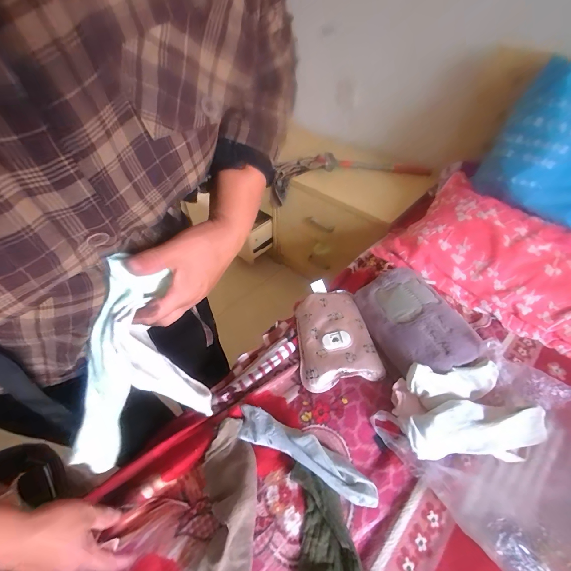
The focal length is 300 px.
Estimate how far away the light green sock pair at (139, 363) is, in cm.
28.1
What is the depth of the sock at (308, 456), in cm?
47.4
